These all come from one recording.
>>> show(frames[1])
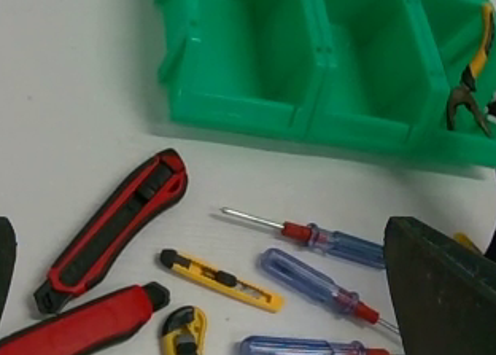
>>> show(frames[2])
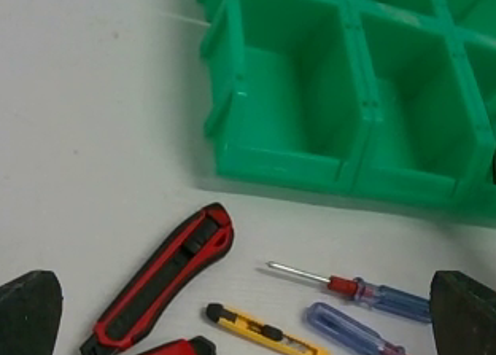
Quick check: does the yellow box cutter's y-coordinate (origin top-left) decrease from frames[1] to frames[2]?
No

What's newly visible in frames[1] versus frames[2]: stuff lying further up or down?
Down

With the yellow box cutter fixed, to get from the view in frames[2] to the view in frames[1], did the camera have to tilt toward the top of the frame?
No

